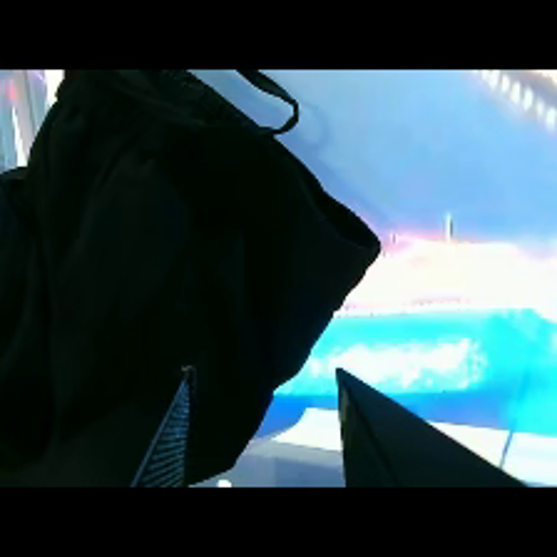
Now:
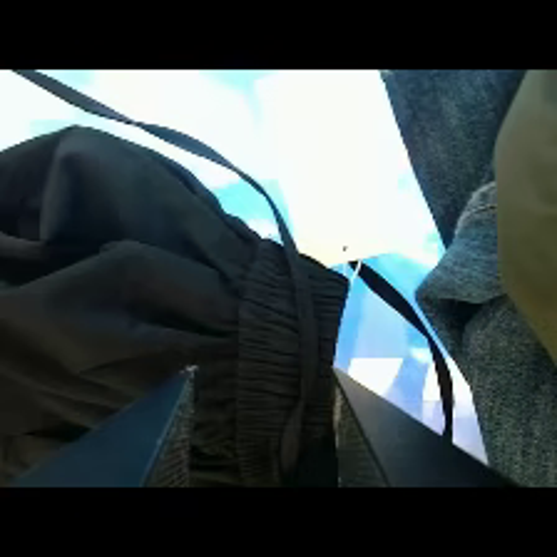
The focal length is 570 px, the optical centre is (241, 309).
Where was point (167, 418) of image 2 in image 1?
on the gripper
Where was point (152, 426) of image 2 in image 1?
on the gripper
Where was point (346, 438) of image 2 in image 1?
on the gripper
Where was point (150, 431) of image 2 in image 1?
on the gripper
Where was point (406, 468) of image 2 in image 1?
on the gripper
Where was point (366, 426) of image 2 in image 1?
on the gripper
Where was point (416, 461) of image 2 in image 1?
on the gripper
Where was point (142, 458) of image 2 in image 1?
on the gripper
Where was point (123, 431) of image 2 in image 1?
on the gripper
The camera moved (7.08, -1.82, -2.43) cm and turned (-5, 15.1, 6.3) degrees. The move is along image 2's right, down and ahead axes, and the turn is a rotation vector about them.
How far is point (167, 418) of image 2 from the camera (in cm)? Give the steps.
In image 1: it moves with the camera, so can't triangulate
Depth by eye ≈ 12.9 cm
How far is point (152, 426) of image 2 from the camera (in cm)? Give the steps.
In image 1: it moves with the camera, so can't triangulate
Depth by eye ≈ 12.5 cm
